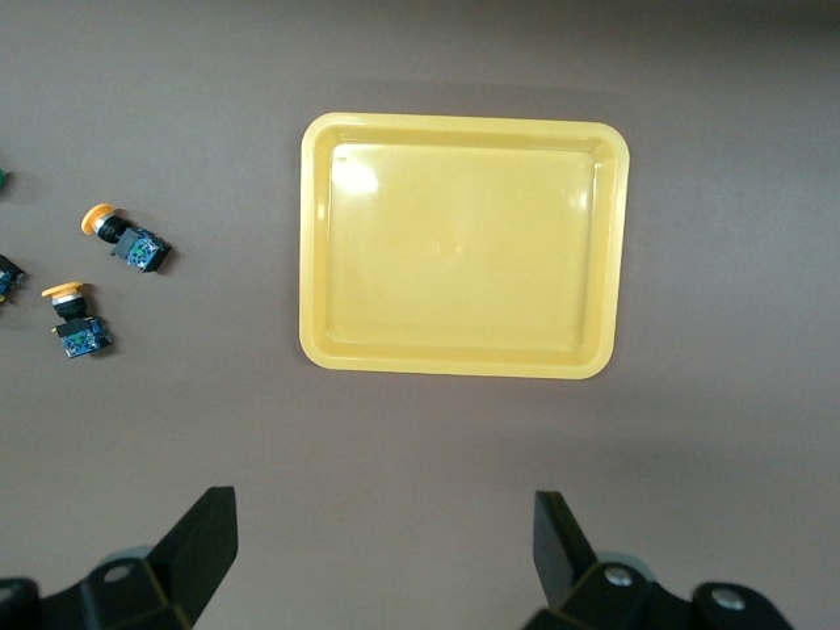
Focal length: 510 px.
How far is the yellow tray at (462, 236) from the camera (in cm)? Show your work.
Actual span ≈ 33.8 cm
Edges: (301, 239), (619, 252)
Apparent span = √((619 - 301)² + (252 - 239)²) = 318 px
Distance = focal length × actual span / apparent span = 510 × 33.8 / 318 = 54.2 cm
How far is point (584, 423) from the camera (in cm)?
57.7
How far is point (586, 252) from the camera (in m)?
0.56
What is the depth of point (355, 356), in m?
0.56
